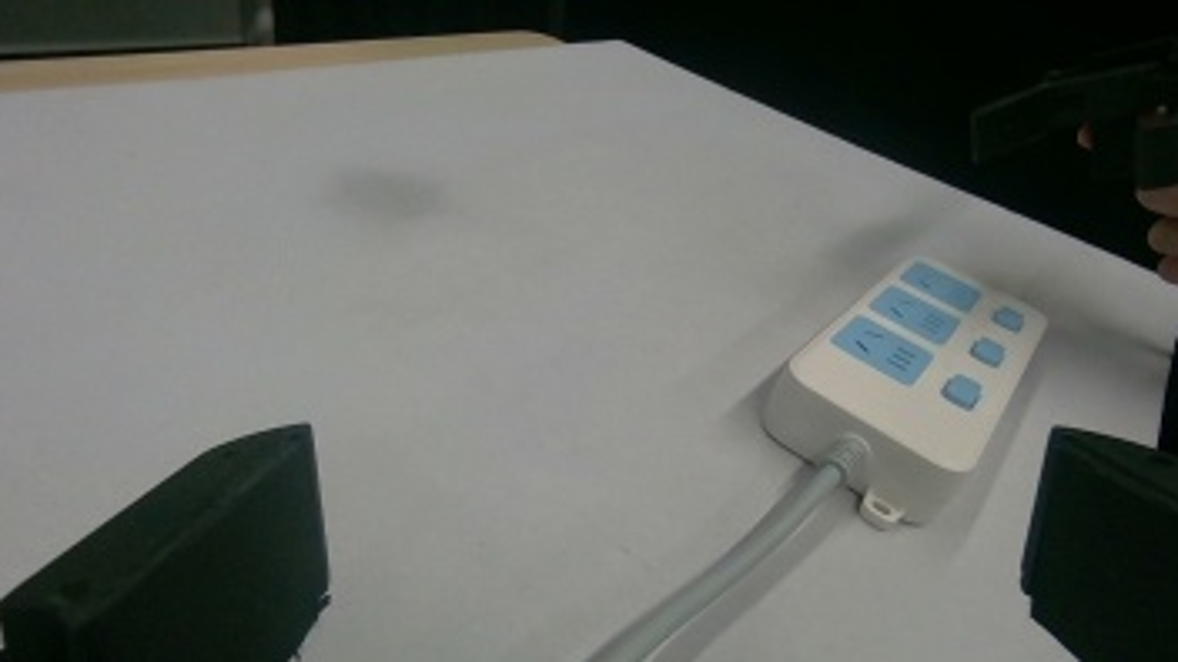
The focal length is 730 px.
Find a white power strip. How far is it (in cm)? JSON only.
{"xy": [905, 379], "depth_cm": 26.8}
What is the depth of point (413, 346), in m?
0.27
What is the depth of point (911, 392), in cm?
26.3
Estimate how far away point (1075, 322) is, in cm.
41.6
